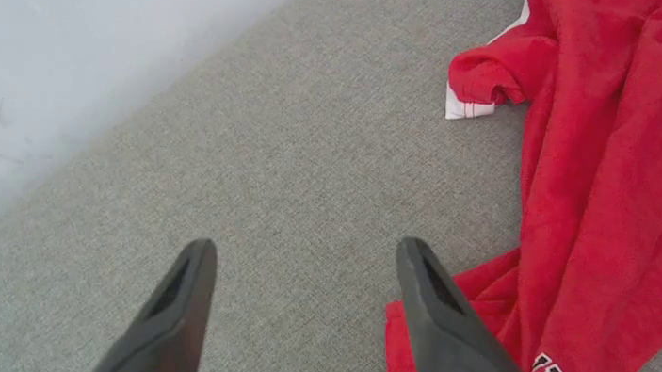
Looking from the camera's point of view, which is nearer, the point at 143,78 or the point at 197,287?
the point at 197,287

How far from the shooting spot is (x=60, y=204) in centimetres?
34.3

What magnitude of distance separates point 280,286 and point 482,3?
0.831 feet

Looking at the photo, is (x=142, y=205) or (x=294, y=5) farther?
(x=294, y=5)

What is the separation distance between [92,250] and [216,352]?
4.87 inches

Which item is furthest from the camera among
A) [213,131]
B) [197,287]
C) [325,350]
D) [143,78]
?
[143,78]

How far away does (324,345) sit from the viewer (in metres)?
0.25

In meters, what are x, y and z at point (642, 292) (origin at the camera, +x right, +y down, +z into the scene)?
(0.140, 0.048, 0.208)

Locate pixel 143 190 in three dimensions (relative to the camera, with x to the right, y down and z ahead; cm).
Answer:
(-13.3, 0.3, 32.8)

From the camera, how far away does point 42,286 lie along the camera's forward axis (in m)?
0.31

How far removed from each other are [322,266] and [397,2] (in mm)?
227

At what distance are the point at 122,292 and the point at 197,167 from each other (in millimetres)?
96

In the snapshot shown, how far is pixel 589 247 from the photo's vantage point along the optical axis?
0.668 ft

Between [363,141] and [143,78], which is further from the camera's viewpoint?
[143,78]

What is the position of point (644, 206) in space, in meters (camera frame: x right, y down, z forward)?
(0.143, 0.009, 0.211)

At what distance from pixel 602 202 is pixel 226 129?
24.4 cm

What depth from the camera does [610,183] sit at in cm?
21.4

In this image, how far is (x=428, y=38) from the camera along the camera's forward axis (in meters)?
0.34

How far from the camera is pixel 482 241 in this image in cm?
25.6

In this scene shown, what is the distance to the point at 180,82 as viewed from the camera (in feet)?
1.26

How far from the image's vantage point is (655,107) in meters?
0.23

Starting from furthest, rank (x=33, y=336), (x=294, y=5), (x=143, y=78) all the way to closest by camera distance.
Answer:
(x=143, y=78)
(x=294, y=5)
(x=33, y=336)

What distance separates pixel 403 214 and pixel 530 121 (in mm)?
90
